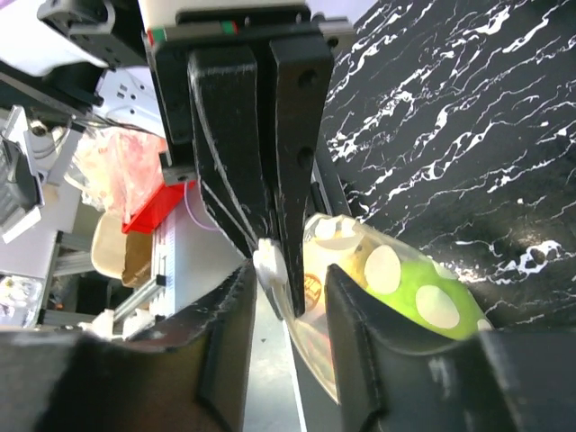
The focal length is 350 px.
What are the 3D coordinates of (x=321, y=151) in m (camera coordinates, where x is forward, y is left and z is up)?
(0.626, -0.053, 0.121)

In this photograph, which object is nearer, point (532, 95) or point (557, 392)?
point (557, 392)

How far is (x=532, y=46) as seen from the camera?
416 millimetres

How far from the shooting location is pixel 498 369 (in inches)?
1.25

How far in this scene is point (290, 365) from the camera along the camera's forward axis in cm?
52.3

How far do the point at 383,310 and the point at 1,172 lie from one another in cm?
76.0

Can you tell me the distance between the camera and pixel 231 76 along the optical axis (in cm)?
11.3

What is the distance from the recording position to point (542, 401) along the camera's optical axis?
0.03m

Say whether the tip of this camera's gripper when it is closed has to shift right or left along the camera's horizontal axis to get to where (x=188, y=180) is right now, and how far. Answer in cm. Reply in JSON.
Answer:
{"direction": "left", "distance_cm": 5.4}

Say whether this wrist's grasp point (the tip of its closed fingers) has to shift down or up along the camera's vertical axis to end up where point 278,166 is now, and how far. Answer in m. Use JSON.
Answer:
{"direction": "up", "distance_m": 0.040}

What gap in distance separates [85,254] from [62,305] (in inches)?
26.01

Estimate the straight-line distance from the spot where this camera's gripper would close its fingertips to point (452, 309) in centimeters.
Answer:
12.0

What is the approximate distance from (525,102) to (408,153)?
14.7 centimetres

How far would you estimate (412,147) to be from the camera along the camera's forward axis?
1.616 ft

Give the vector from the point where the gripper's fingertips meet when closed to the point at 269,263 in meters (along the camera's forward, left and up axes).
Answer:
(0.000, 0.008, 0.001)

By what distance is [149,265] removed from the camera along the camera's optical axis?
1.20 metres

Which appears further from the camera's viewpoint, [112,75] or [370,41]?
[370,41]

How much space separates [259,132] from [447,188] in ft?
1.20

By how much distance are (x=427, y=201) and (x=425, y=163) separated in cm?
5.5

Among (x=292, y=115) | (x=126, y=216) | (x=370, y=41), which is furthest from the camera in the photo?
(x=126, y=216)

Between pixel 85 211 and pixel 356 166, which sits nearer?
pixel 356 166

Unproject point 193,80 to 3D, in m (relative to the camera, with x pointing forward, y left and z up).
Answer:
(0.111, 0.031, 0.044)

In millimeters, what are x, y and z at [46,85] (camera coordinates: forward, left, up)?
(382, 269, 147)

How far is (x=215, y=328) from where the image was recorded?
0.08 meters

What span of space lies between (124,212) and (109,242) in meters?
0.59

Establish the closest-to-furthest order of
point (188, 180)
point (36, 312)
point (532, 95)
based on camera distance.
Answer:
point (188, 180) → point (532, 95) → point (36, 312)

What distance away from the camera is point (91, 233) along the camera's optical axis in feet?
7.56
